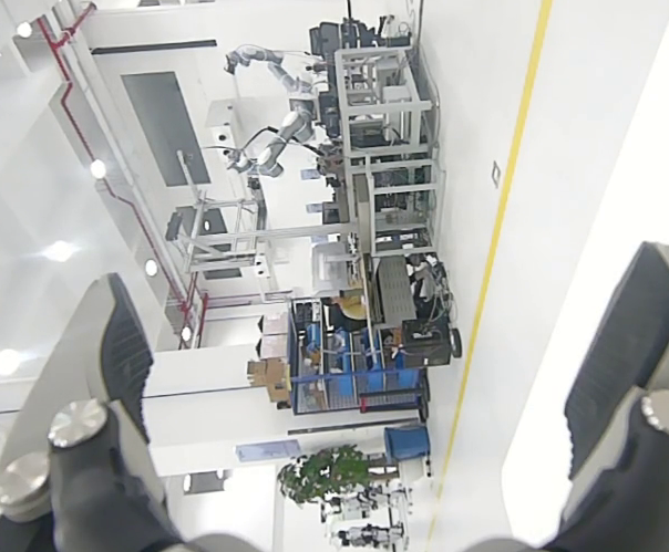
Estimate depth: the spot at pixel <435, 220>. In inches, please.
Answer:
174.5
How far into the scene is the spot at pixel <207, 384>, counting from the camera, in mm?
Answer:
6210
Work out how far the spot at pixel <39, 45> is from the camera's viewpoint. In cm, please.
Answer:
566.4
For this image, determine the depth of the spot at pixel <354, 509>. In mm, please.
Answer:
6929
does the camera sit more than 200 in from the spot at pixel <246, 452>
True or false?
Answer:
True
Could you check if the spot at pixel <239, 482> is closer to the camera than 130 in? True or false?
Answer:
False
